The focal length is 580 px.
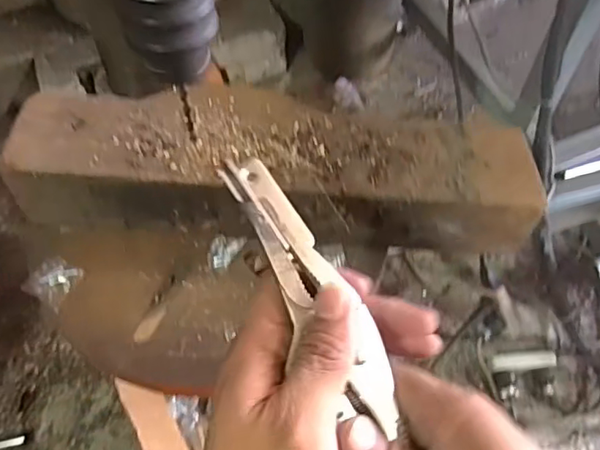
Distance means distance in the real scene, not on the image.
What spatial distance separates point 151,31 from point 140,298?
0.746 ft

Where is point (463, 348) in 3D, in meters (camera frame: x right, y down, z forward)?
(0.291, 0.220, 1.008)

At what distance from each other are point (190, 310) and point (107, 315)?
0.06m

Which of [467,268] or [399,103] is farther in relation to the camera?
[399,103]

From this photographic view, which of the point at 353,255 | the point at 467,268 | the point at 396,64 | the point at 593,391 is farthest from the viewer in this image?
the point at 396,64

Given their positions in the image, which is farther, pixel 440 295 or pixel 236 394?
pixel 440 295

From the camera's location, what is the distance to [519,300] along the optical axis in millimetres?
1072

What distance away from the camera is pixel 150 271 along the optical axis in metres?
0.49

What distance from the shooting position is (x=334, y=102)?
133.1cm

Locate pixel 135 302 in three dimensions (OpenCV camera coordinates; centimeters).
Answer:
(-13.3, 6.3, 47.6)

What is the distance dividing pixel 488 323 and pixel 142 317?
26.79 inches

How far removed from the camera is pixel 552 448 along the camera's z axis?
0.92m

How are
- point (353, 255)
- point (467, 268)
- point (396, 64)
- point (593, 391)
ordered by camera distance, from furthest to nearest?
point (396, 64) → point (467, 268) → point (593, 391) → point (353, 255)

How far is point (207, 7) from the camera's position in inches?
13.18

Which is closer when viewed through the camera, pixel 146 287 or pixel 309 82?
pixel 146 287

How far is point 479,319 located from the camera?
39.46 inches

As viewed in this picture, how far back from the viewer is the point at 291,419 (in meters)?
0.24

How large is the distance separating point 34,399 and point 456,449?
2.919ft

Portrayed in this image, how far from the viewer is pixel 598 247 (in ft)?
3.41

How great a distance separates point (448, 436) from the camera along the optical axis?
0.25 m

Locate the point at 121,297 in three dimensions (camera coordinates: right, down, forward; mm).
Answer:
(-145, 59, 477)

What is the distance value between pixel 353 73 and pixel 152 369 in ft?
3.38

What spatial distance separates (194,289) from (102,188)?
0.355ft
